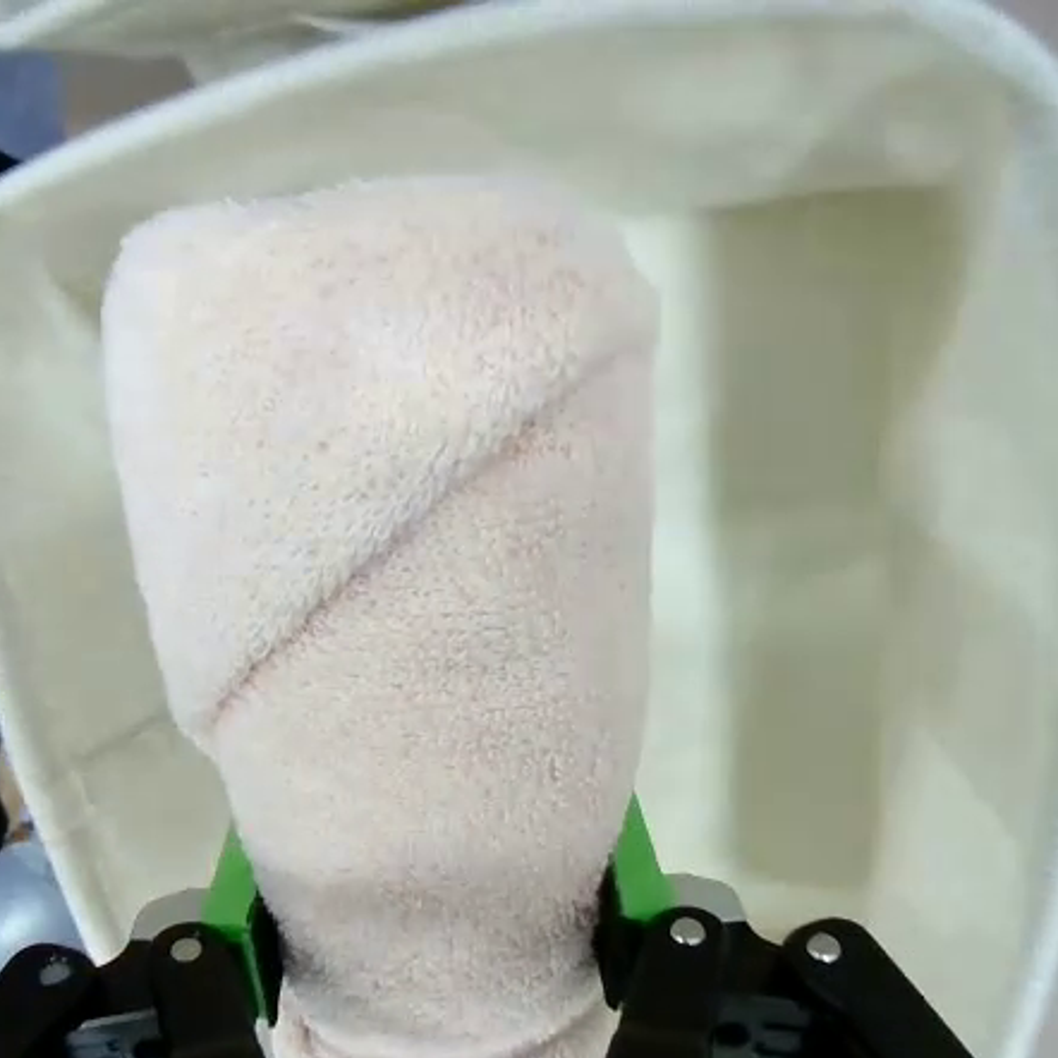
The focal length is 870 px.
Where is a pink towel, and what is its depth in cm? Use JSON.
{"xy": [381, 578], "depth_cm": 9.4}
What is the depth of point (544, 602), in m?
0.098
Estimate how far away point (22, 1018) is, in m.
0.085
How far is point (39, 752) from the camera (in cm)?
18.7
